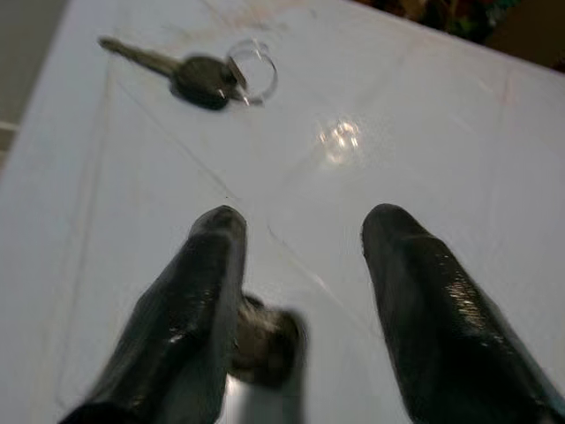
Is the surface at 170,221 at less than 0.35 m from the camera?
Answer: yes
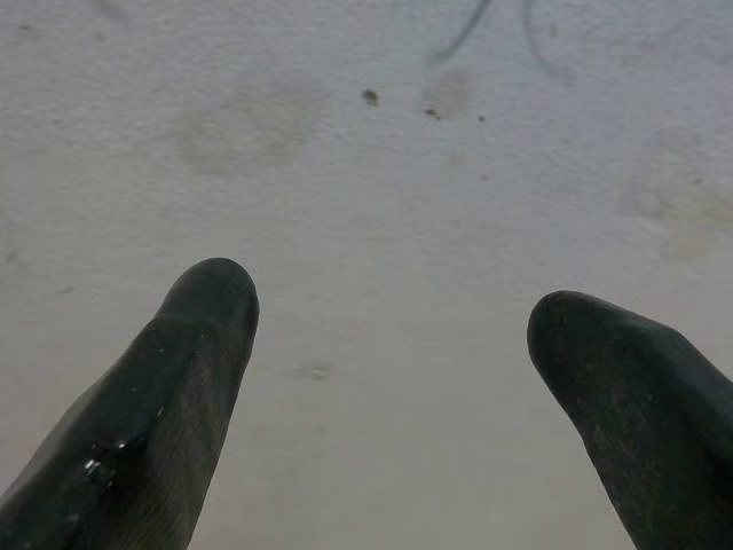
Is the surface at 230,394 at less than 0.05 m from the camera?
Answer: no
